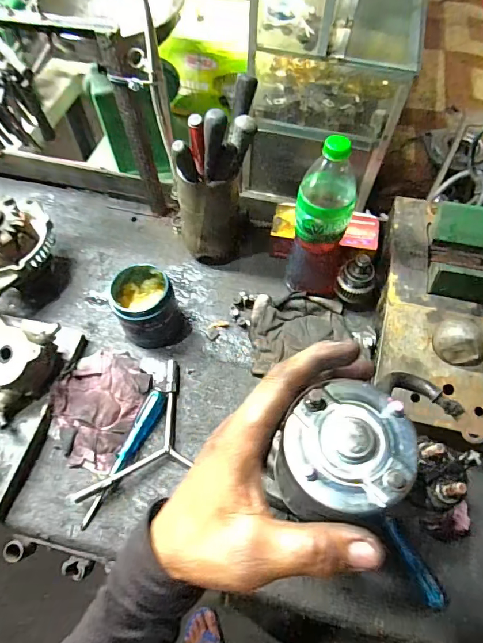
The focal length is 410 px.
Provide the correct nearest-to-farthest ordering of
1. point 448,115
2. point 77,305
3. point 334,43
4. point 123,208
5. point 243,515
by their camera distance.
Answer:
1. point 243,515
2. point 334,43
3. point 77,305
4. point 123,208
5. point 448,115

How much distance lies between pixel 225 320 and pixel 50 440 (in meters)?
0.314

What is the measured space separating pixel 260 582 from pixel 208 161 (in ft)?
1.635

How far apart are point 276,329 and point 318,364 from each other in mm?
420

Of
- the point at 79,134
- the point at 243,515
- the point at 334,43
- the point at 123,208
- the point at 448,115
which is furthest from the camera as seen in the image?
the point at 79,134

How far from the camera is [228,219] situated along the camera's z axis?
657mm

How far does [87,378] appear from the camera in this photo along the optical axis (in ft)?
2.054

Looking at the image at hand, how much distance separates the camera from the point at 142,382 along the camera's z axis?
0.603 meters

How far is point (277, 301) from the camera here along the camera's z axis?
0.666 meters

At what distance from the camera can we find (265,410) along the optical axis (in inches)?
9.05

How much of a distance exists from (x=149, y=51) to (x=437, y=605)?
0.745 m

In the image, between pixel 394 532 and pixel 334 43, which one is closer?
pixel 394 532

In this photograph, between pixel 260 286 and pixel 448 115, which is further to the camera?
pixel 448 115

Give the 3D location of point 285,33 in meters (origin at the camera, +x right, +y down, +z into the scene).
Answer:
(0.062, -0.410, 0.592)

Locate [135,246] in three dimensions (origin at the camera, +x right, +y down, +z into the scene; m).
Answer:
(-0.194, -0.138, 0.759)

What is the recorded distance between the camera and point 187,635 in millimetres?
1153

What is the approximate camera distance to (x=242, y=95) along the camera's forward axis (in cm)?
56.4

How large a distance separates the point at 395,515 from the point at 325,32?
614 mm

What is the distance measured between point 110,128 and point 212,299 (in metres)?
0.423

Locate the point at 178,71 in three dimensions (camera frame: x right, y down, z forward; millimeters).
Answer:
(-142, -559, 932)

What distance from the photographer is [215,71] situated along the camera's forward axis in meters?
0.932

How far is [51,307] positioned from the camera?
0.699 m

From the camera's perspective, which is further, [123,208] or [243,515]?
[123,208]
